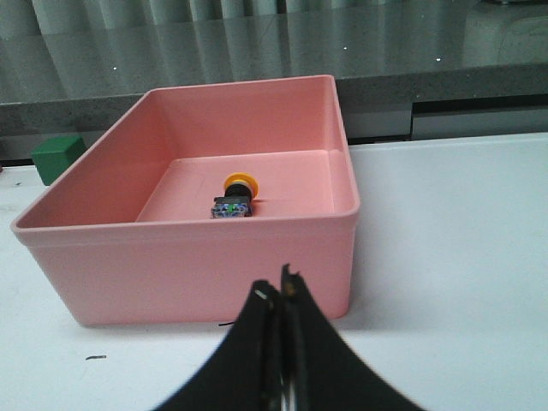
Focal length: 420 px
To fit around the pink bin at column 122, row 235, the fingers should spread 238 mm.
